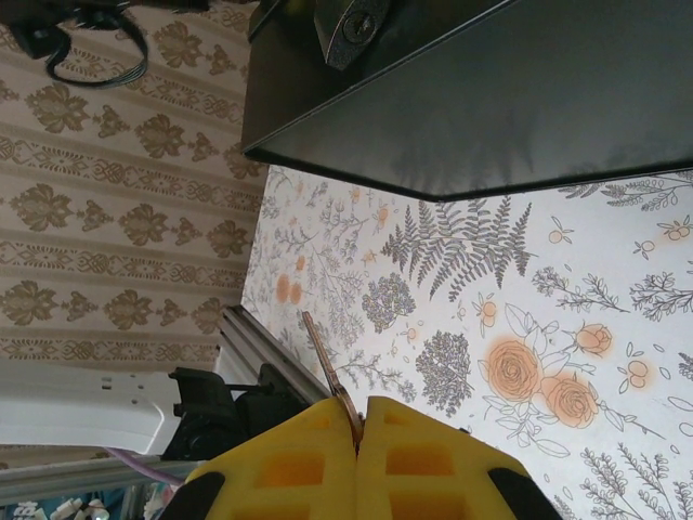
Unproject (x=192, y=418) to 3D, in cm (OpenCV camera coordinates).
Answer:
(-14.7, 14.8, 39.2)

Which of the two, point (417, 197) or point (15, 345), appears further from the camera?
point (15, 345)

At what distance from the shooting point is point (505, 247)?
294 mm

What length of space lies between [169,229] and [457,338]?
1.774 feet

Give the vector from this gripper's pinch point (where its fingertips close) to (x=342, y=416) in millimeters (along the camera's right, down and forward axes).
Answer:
(-3, -5, -11)

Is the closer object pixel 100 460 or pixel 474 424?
pixel 474 424

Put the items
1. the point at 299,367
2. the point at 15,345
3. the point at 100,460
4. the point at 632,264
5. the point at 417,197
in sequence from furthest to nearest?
the point at 100,460, the point at 15,345, the point at 299,367, the point at 417,197, the point at 632,264

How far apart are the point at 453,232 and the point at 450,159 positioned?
115 mm

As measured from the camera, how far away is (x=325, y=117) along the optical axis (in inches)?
7.04

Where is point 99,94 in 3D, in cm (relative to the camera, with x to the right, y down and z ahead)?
(-36.2, -23.8, 60.4)

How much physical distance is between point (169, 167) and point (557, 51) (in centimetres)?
65.7

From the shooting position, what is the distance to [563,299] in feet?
0.835

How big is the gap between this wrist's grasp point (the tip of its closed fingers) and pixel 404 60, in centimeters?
10.7

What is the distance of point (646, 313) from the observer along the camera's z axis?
0.217 metres

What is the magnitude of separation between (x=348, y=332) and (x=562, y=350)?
0.227 metres

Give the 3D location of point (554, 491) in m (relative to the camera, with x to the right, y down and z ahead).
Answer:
(0.119, 0.135, 0.243)

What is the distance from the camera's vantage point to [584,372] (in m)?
0.239

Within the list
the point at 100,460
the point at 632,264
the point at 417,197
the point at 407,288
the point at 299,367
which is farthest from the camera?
the point at 100,460

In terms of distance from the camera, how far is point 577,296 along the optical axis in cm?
24.8

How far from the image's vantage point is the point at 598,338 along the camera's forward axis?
0.235m

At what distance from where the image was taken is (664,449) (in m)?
0.203

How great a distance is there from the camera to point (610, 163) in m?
0.213

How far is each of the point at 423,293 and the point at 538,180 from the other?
0.135 m

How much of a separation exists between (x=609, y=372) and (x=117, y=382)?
0.389 metres

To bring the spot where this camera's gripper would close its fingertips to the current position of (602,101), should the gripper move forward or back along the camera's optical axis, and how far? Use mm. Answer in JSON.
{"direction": "forward", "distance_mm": 55}

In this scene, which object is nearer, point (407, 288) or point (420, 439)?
point (420, 439)

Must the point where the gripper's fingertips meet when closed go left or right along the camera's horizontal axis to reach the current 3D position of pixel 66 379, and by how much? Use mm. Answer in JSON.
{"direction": "left", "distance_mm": 243}
